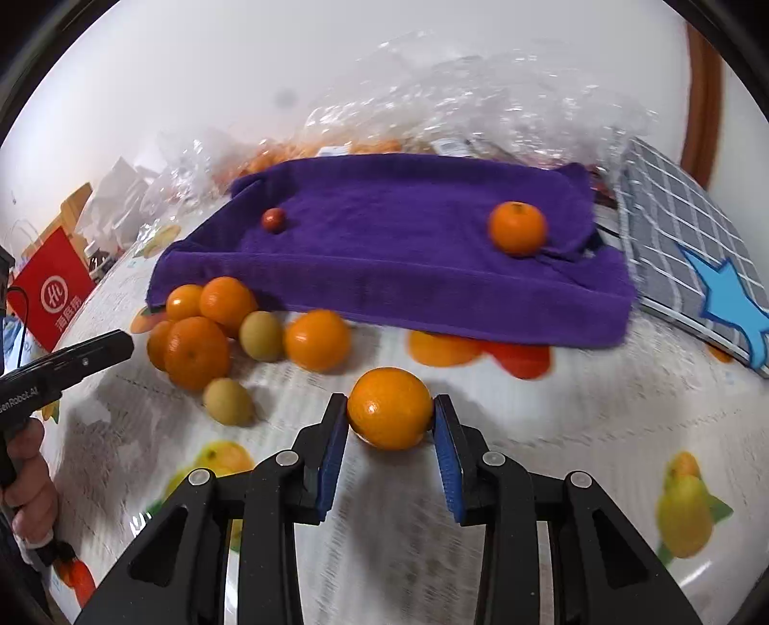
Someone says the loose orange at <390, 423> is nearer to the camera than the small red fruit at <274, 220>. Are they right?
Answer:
yes
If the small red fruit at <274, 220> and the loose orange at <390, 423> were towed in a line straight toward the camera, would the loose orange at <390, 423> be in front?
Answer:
yes
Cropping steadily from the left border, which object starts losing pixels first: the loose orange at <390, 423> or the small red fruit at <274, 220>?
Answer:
the small red fruit
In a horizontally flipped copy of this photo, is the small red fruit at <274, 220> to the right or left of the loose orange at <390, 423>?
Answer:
right
